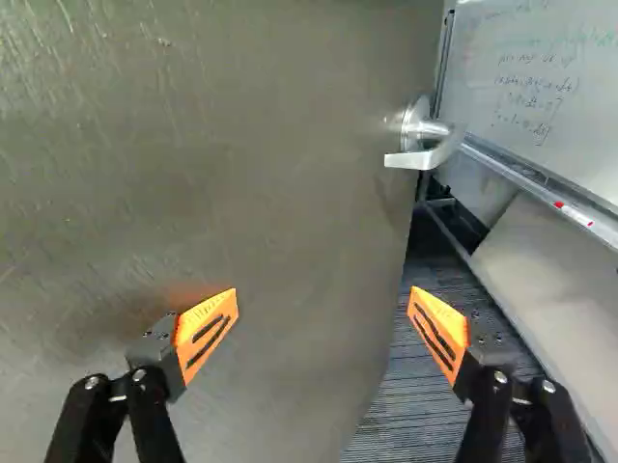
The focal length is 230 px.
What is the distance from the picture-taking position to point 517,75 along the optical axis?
0.833m

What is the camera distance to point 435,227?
5.668 feet

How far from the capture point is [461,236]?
5.204 feet

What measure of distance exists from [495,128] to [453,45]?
1.996 feet

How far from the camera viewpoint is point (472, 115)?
1.113 metres

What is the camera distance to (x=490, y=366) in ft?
0.358

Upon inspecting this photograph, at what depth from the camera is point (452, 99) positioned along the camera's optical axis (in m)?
1.265

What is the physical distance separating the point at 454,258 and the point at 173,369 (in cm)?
164.4

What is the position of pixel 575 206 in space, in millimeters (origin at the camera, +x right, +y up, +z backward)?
(761, 103, -656)

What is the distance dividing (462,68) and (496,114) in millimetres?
394

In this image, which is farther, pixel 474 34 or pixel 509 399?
pixel 474 34

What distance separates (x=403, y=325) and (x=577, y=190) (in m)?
0.830

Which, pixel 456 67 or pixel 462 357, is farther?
pixel 456 67

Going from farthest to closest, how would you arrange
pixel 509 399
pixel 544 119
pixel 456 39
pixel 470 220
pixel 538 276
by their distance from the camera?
pixel 470 220, pixel 456 39, pixel 538 276, pixel 544 119, pixel 509 399

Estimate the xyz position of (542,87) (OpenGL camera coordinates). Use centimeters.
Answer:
(75.6, 52.1, -74.2)

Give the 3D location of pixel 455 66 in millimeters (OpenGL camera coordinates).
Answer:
(736, 942, -1205)

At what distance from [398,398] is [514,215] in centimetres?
99.6

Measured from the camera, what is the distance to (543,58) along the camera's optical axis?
0.722 metres

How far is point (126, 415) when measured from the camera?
102 millimetres

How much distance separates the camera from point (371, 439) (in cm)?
81.8

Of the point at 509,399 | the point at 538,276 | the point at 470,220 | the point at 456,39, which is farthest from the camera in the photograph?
the point at 470,220

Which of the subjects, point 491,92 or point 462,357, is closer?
point 462,357

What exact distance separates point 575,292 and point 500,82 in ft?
2.834
